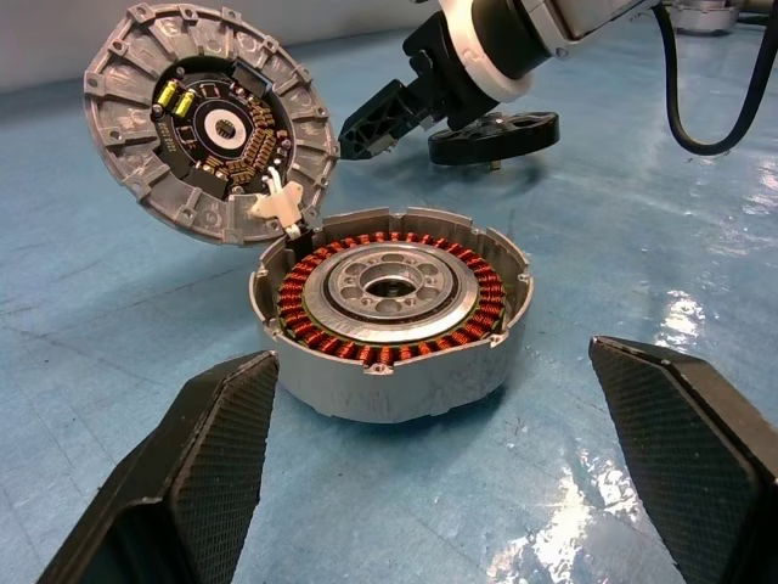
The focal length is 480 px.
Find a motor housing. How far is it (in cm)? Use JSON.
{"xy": [392, 312], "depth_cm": 15.5}
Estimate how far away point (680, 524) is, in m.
0.075
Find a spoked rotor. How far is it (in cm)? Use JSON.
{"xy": [492, 138], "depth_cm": 27.5}
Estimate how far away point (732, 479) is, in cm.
6.3
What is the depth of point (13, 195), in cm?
27.9
